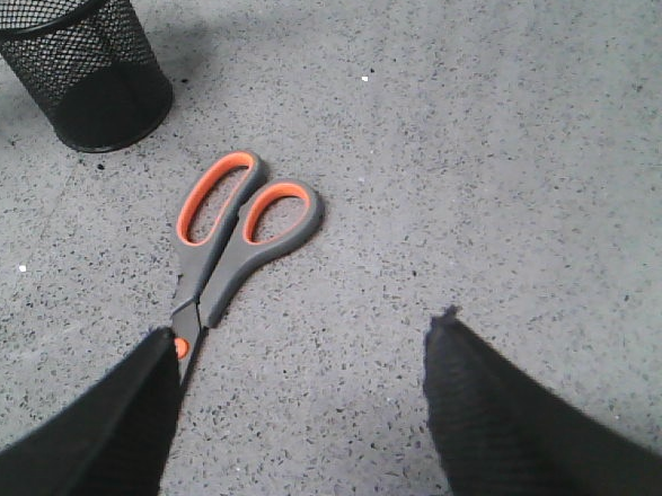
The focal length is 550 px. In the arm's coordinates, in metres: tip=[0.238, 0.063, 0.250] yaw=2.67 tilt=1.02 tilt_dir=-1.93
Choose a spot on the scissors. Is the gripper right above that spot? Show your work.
Scissors: pixel (219, 262)
Going straight down, the gripper lands at: (372, 490)
Gap right in the picture ≈ -0.067 m
Gap up in the picture ≈ 0.107 m
Picture right, in the arm's axes = (cos(yaw), sin(yaw)) = (cos(2.67), sin(2.67)) = (-0.891, 0.454)
Picture up, in the arm's axes = (-sin(yaw), cos(yaw)) = (-0.454, -0.891)
Move = gap right * picture right + gap up * picture up = -0.067 * (-0.891, 0.454) + 0.107 * (-0.454, -0.891) = (0.011, -0.126) m
Target = tip + move = (0.238, 0.063) + (0.011, -0.126) = (0.249, -0.063) m
Length of the move = sqrt(0.011^2 + (-0.126)^2) = 0.126 m
Lined up (within 0.02 m)? 0.126 >= 0.02, so no
